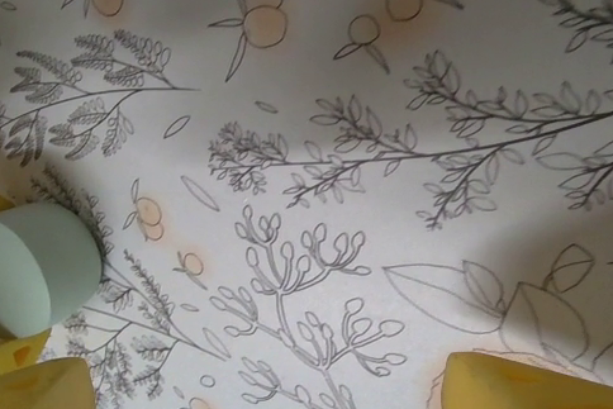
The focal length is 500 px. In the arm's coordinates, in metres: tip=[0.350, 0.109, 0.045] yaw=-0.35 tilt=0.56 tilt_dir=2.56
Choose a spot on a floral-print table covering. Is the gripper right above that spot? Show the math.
Floral-print table covering: pixel (347, 123)
Going straight down, the gripper lands at: (339, 297)
Error right in the image: about 0.001 m
Error up in the image: about 0.043 m
Image right, in the arm's axes = (cos(yaw), sin(yaw)) = (cos(-0.35), sin(-0.35)) = (0.939, -0.343)
Image up, in the arm's axes = (-sin(yaw), cos(yaw)) = (0.343, 0.939)
Move = error right * image right + error up * image up = 0.001 * (0.939, -0.343) + 0.043 * (0.343, 0.939) = (0.016, 0.040) m
Goal = tip + move = (0.350, 0.109) + (0.016, 0.040) = (0.366, 0.149) m
Distance to move = sqrt(0.016^2 + 0.040^2) = 0.043 m
Lined up (within 0.02 m)? 0.043 >= 0.02, so no
